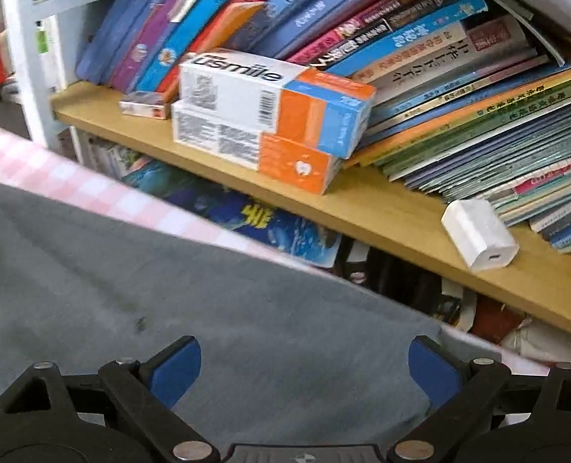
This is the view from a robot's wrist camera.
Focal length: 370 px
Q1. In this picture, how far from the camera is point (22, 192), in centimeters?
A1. 29.7 cm or so.

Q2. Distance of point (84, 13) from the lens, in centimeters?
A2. Roughly 36.0 cm from the viewpoint.

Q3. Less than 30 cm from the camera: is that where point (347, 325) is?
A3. yes

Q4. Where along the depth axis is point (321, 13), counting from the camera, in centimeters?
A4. It's roughly 25.2 cm from the lens.

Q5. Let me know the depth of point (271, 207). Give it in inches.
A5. About 15.9 in from the camera.

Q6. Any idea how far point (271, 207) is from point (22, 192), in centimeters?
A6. It comes to 26.2 cm.

